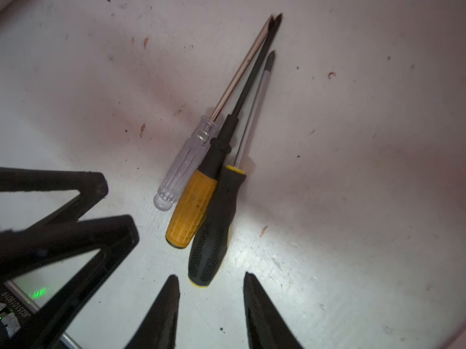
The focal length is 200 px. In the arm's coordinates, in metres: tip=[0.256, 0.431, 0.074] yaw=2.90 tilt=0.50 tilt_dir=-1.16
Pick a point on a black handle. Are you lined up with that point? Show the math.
Black handle: at (212, 238)
Going straight down, the gripper lands at: (224, 248)
Offset right in the picture ≈ -0.008 m
Offset up in the picture ≈ 0.006 m
Picture right, in the arm's axes = (cos(yaw), sin(yaw)) = (cos(2.90), sin(2.90)) = (-0.971, 0.239)
Picture up, in the arm's axes = (-sin(yaw), cos(yaw)) = (-0.239, -0.971)
Move = offset right × picture right + offset up × picture up = -0.008 × (-0.971, 0.239) + 0.006 × (-0.239, -0.971) = (0.006, -0.008) m
Target = tip + move = (0.256, 0.431) + (0.006, -0.008) = (0.262, 0.423) m
Distance to move = √(0.006² + (-0.008)²) = 0.010 m
Lined up (within 0.02 m)? 0.010 < 0.02, so yes
